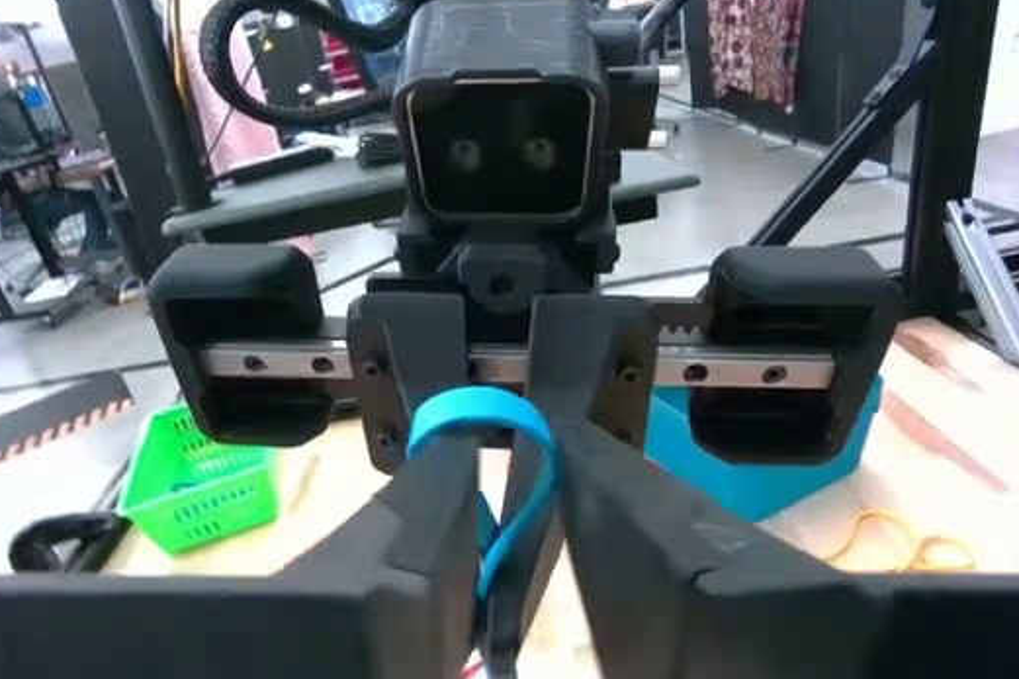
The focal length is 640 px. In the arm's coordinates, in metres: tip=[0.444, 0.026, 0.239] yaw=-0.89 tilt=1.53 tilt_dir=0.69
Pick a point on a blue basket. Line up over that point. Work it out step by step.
Blue basket: pixel (757, 490)
Going straight down, the gripper lands at: (535, 526)
Error right in the image ≈ 0.133 m
Error up in the image ≈ 0.227 m
Image right, in the arm's axes = (cos(yaw), sin(yaw)) = (cos(-0.89), sin(-0.89)) = (0.629, -0.777)
Image up, in the arm's axes = (-sin(yaw), cos(yaw)) = (0.777, 0.629)
Move = error right · image right + error up · image up = 0.133 · (0.629, -0.777) + 0.227 · (0.777, 0.629) = (0.260, 0.039) m
Goal = tip + move = (0.444, 0.026) + (0.260, 0.039) = (0.704, 0.065) m
Distance to move = √(0.260² + 0.039²) = 0.263 m
Lined up already (within 0.02 m)? 0.263 ≥ 0.02, so no
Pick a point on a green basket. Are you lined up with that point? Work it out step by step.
Green basket: pixel (218, 490)
Going straight down, the gripper lands at: (535, 526)
Error right in the image ≈ -0.228 m
Error up in the image ≈ 0.290 m
Image right, in the arm's axes = (cos(yaw), sin(yaw)) = (cos(-0.89), sin(-0.89)) = (0.629, -0.777)
Image up, in the arm's axes = (-sin(yaw), cos(yaw)) = (0.777, 0.629)
Move = error right · image right + error up · image up = -0.228 · (0.629, -0.777) + 0.290 · (0.777, 0.629) = (0.082, 0.360) m
Goal = tip + move = (0.444, 0.026) + (0.082, 0.360) = (0.526, 0.386) m
Distance to move = √(0.082² + 0.360²) = 0.369 m
Lined up (within 0.02 m)? 0.369 ≥ 0.02, so no
